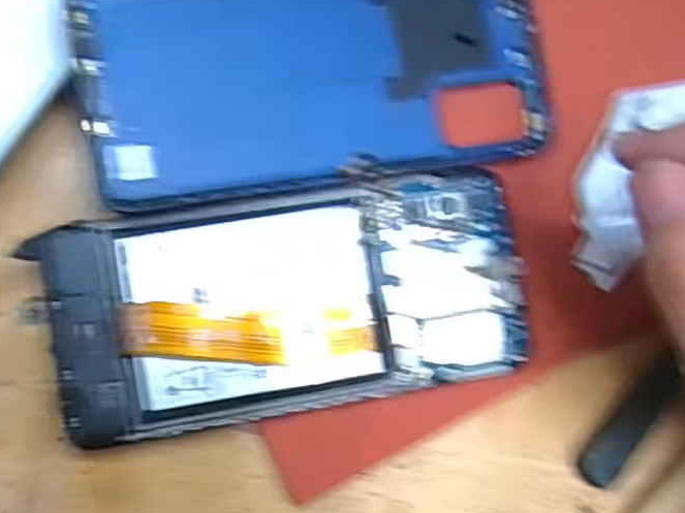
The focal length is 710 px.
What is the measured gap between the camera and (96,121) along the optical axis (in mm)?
215

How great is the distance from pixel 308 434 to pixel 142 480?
0.187 ft

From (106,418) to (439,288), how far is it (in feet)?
0.389

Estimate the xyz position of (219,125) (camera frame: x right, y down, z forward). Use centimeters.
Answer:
(-4.0, -4.2, 22.8)

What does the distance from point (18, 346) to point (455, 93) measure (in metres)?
0.176

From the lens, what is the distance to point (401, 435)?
0.797 feet

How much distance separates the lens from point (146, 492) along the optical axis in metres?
0.223

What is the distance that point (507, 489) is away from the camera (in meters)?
0.256

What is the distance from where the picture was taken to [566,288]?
26.2cm

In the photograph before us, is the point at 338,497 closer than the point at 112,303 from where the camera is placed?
No

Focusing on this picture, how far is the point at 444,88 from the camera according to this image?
0.858ft

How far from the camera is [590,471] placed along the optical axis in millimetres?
258

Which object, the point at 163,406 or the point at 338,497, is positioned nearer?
the point at 163,406

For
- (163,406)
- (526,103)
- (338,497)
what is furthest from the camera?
(526,103)

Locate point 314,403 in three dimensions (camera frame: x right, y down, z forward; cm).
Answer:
(-1.0, 4.9, 23.0)

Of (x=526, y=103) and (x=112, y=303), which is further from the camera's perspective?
(x=526, y=103)

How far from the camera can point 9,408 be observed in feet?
0.718

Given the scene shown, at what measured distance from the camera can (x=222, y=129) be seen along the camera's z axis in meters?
0.228

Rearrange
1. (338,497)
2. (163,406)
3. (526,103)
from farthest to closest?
(526,103)
(338,497)
(163,406)

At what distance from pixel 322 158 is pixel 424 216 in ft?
0.133

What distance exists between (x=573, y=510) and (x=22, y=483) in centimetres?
19.4

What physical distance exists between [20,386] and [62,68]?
0.102m

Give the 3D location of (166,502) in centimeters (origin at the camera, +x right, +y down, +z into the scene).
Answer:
(-5.8, 8.2, 22.5)
